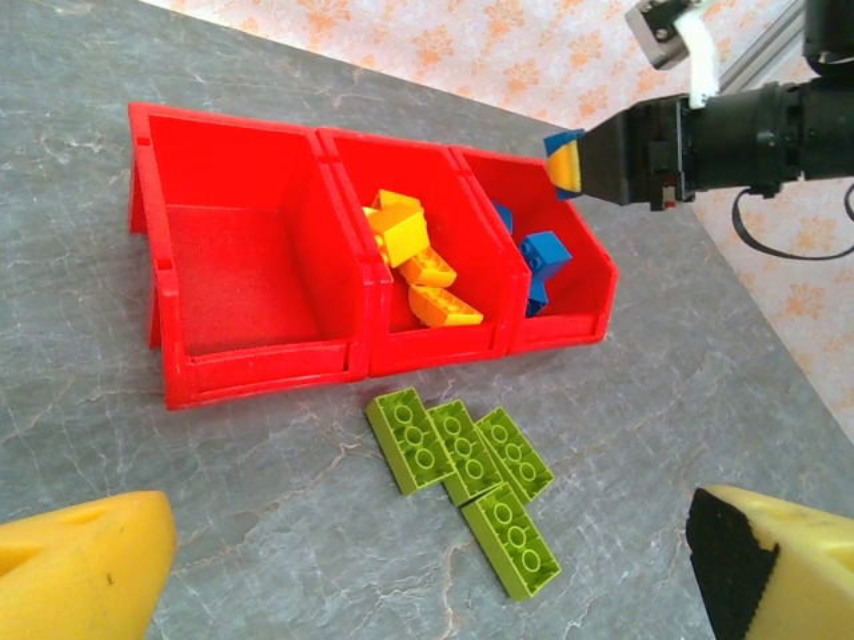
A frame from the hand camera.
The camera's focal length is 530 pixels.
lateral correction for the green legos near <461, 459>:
right
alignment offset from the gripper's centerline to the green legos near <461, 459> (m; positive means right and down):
[0.023, 0.166]
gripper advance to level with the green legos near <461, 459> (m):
0.209
